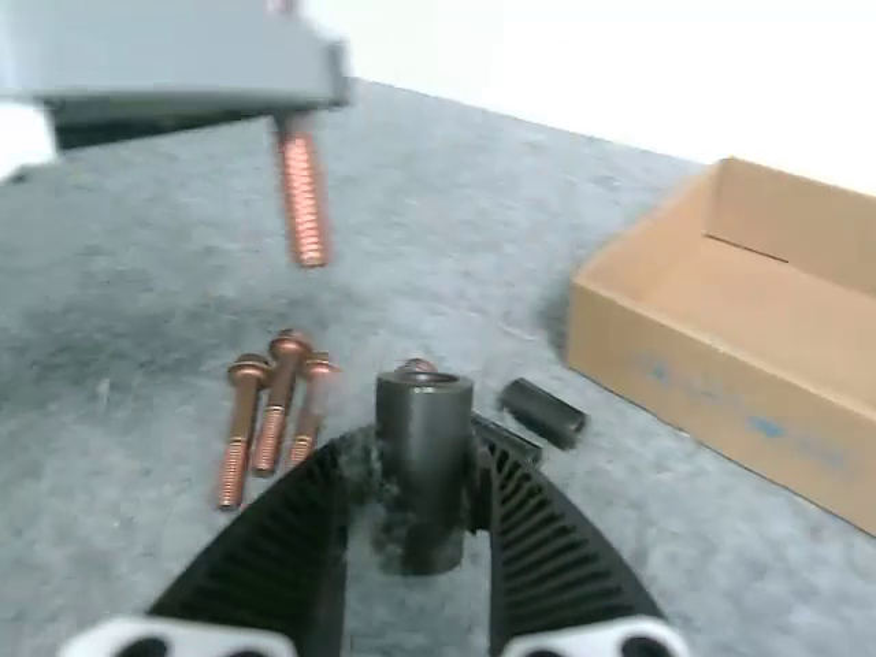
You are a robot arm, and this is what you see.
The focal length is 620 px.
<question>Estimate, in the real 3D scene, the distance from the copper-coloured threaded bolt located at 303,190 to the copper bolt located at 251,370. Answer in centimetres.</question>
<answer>17.0 cm</answer>
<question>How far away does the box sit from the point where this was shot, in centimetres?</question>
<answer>31.7 cm</answer>
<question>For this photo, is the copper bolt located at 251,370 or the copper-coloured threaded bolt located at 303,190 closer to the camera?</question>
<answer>the copper-coloured threaded bolt</answer>
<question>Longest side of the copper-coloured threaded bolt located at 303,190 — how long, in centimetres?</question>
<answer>3.0 cm</answer>
